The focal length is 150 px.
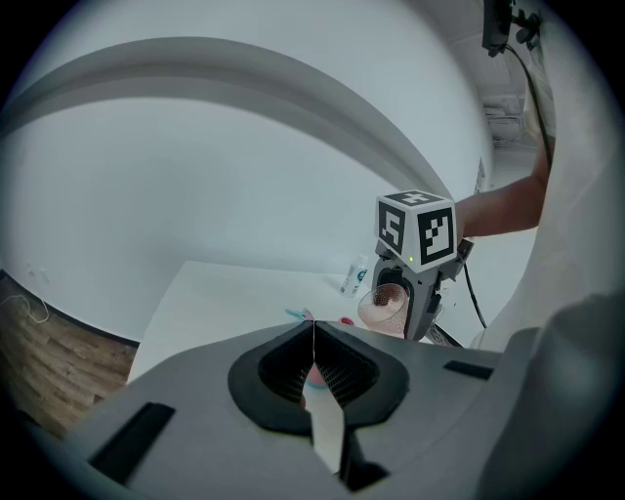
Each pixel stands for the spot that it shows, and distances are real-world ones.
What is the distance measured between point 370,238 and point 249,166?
27.36 inches

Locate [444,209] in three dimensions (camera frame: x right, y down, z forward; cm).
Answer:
(13.1, -4.1, 11.5)

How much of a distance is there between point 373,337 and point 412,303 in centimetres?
12.8

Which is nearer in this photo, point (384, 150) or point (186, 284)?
point (186, 284)

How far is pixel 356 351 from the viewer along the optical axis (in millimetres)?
67

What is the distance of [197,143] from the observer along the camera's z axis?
35.7 cm

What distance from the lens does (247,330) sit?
0.299 m

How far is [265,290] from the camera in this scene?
1.507 ft

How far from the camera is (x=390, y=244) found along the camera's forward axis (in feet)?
0.556

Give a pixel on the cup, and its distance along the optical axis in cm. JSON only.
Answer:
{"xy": [384, 303], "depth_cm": 22.3}

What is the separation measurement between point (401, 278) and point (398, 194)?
0.126m

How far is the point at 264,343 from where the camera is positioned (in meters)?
0.073

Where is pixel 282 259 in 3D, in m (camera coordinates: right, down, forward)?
(-0.136, 0.041, 0.645)

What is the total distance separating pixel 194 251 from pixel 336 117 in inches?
31.25

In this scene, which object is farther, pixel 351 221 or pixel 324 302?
pixel 351 221

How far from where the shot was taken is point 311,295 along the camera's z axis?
0.516 meters

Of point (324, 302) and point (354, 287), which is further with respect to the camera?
point (354, 287)

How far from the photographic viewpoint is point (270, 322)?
1.133 feet
